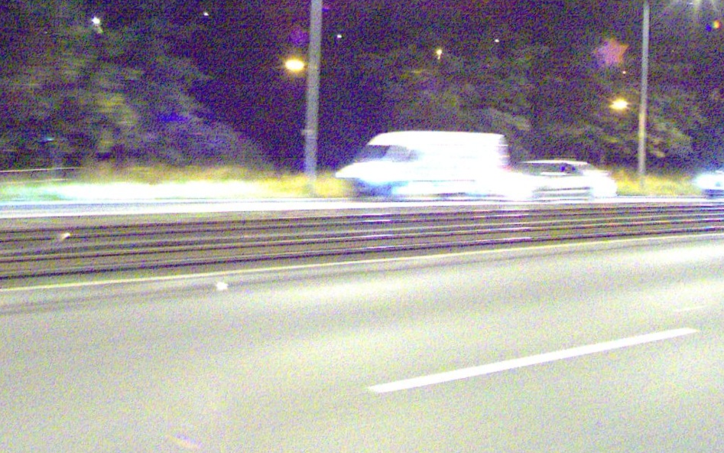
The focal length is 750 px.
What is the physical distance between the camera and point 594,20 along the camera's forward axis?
54057mm

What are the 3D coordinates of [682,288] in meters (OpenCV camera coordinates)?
(3.21, 0.58, 8.17)

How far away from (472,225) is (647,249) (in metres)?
3.31

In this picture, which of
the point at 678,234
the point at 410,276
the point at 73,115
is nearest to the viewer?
the point at 410,276

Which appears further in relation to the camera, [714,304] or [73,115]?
[73,115]

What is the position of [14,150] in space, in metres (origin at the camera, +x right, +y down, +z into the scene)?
(-14.78, -3.03, 30.57)

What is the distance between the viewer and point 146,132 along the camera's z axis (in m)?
33.8

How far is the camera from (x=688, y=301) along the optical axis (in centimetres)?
750

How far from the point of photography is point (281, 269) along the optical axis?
316 inches

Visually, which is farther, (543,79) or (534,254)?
(543,79)

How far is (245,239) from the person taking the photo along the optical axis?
10.6 m

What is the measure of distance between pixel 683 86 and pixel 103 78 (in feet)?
136

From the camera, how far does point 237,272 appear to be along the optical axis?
25.4 feet

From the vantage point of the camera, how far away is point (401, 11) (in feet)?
143

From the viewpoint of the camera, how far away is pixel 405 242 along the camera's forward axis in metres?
10.4

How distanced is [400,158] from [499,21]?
1896cm

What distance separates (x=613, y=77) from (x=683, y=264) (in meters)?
46.0

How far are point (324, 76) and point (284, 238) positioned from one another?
51354 millimetres

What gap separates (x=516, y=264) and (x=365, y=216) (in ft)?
18.2

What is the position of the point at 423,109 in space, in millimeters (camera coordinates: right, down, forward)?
(3622, -6852, 46026)

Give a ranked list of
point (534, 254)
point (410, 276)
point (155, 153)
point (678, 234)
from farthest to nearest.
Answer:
point (155, 153) > point (678, 234) > point (534, 254) > point (410, 276)

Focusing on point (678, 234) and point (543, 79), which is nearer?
point (678, 234)

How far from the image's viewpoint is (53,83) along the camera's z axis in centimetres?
3078
